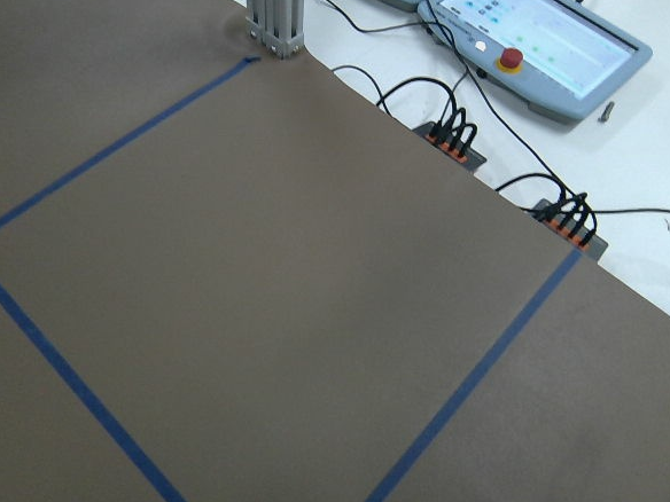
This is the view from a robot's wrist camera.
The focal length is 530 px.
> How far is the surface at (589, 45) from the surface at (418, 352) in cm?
59.3
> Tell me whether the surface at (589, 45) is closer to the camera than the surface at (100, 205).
no
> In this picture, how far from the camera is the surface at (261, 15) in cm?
57.7
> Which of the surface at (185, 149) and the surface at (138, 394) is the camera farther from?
surface at (185, 149)
